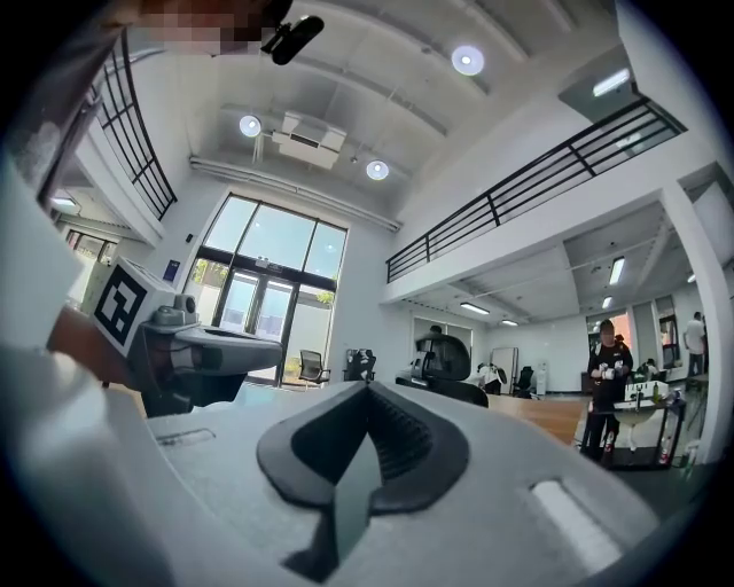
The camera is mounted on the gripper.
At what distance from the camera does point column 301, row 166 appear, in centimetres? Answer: 417.1 centimetres
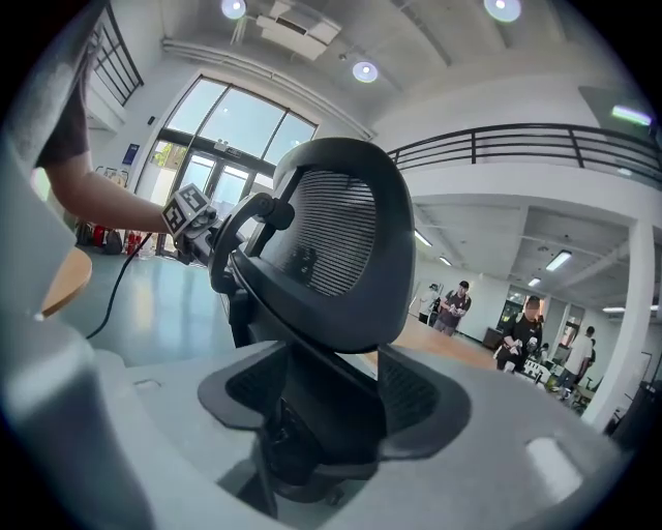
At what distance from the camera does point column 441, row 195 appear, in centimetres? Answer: 179.4 centimetres
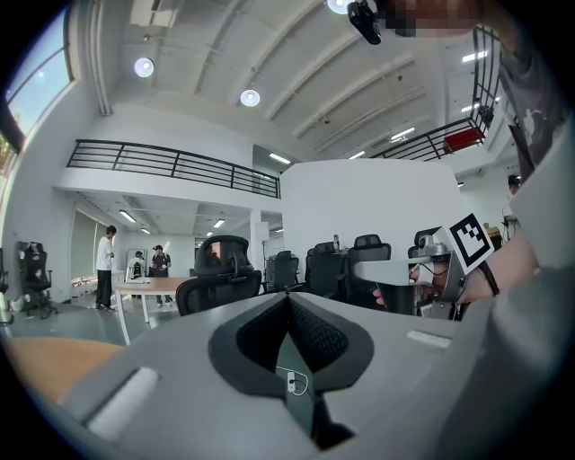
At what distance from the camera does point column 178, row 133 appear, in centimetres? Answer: 265.2 centimetres
